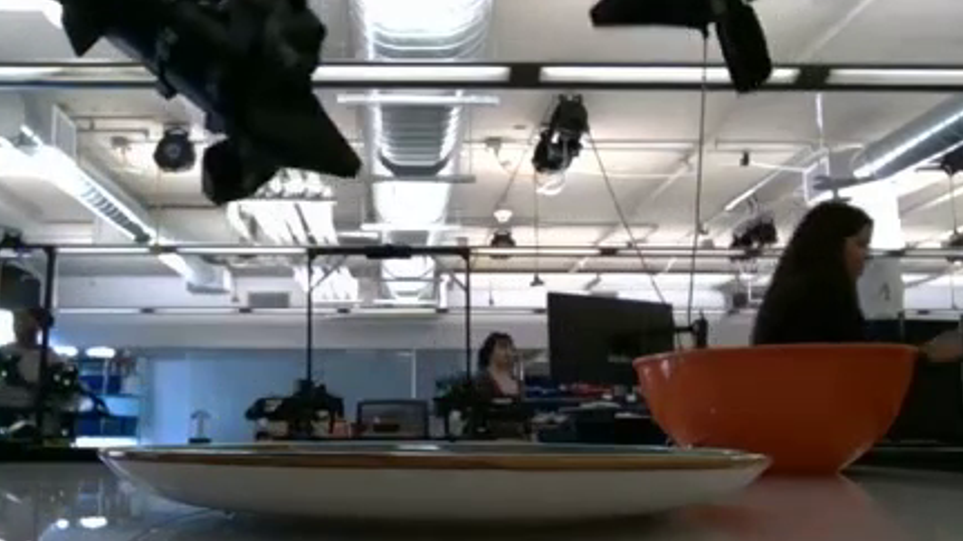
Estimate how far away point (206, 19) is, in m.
0.477
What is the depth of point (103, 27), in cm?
48.7
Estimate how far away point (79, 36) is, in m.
0.492
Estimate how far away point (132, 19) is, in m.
0.474
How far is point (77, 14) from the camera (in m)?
0.477
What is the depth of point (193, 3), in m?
0.482
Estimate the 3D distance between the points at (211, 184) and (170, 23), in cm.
11.2
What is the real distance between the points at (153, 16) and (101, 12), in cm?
3.8
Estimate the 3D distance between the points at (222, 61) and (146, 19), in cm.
5.8
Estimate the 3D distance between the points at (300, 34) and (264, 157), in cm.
9.6
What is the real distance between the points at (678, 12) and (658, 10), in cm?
1.5
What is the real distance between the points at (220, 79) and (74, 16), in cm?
11.0
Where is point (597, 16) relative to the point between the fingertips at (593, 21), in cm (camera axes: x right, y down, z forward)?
0.0, 0.2, -1.0
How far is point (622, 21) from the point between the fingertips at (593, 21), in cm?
2.3
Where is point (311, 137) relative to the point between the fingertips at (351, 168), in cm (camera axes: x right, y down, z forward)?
-2.5, -1.7, -1.5
